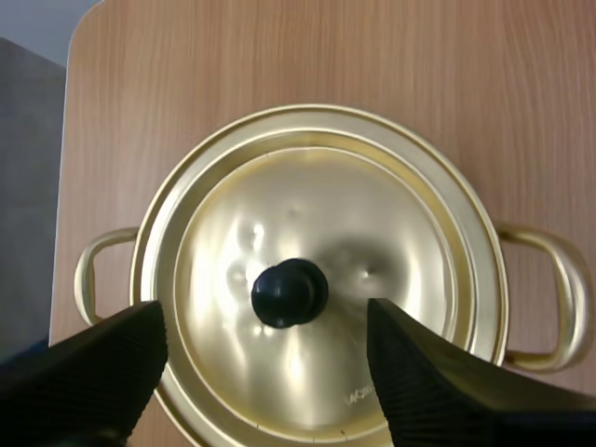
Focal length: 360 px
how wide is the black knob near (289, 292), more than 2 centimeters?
Yes.
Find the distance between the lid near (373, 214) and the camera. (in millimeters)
The camera is 158 millimeters from the lid near (373, 214).
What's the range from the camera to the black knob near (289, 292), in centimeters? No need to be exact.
Somewhere near 13 centimeters.
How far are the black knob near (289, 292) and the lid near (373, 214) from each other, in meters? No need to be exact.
They're about 0.05 meters apart.
